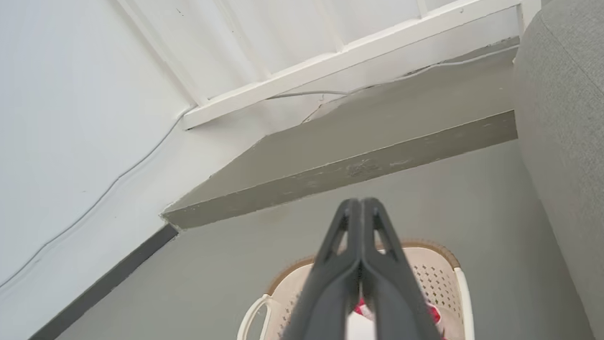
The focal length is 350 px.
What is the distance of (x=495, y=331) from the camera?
44.0cm

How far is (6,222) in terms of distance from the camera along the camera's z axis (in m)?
0.855

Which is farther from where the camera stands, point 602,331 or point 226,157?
point 226,157

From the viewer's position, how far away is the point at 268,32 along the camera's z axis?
1.027m

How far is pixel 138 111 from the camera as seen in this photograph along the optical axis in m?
0.921

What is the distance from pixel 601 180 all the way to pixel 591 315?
14.7 cm

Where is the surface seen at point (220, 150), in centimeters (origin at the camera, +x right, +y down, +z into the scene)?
(-23.0, -5.5, 105.6)

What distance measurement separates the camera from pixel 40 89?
81.8 cm

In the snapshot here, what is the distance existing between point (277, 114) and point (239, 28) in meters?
0.331

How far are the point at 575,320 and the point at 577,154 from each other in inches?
10.37

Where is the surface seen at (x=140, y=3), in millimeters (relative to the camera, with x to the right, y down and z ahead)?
(-354, -369, 833)

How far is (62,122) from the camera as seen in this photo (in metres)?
0.853

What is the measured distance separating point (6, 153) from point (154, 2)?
1.499 feet

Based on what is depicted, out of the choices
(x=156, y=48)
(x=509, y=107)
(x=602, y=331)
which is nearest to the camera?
(x=602, y=331)

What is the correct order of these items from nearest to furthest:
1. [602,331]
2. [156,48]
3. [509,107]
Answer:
[602,331]
[509,107]
[156,48]

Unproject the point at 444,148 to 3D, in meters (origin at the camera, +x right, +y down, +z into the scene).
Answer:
(0.307, -0.047, 0.728)

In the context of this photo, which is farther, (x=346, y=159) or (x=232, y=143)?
(x=232, y=143)

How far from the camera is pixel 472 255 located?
53.9 cm

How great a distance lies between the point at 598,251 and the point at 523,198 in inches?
13.89

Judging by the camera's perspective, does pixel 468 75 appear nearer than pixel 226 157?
Yes

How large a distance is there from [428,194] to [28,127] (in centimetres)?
86.4

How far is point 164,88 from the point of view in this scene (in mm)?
935

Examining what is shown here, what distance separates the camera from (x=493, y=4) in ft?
2.170
